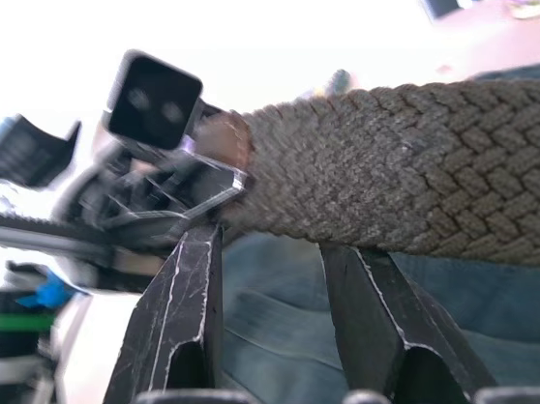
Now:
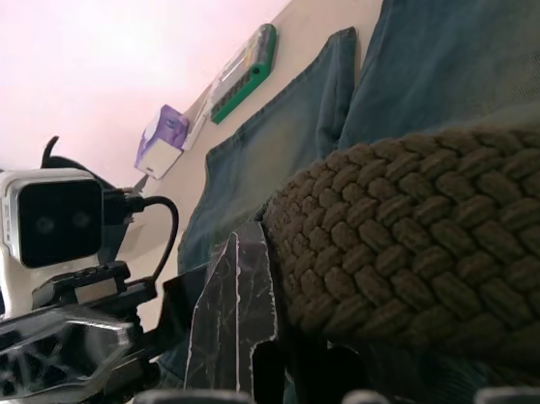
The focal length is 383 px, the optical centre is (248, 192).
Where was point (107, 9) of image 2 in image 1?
[185, 4]
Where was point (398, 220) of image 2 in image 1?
on the gripper
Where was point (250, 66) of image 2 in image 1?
[317, 96]
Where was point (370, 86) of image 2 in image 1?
hidden
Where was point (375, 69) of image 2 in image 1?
hidden
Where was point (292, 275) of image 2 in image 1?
on the gripper
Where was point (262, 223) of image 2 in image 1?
on the gripper
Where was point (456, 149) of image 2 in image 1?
on the gripper
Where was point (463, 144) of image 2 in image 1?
on the gripper
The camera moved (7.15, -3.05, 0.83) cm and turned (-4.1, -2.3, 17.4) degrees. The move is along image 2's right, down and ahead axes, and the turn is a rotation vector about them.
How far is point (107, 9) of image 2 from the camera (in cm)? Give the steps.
In image 1: (185, 4)
Lens distortion: small
Without the rotation = (185, 4) rotated by (4.1, 2.3, -17.4) degrees = (140, -3)
Shift in x = 140 - 107 = 33 px
Pixels from centre = 140 - 248 = -108 px
Depth = (focal length * move right - pixels from centre * move ahead) / shift = (383 * 7.15 - (-108) * 0.83) / 33 = (2738.45 - (-89.64)) / 33 = 2828.09 / 33 = 85.7 cm
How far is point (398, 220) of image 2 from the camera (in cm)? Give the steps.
In image 1: it moves with the camera, so can't triangulate
Estimated depth ≈ 6.0 cm
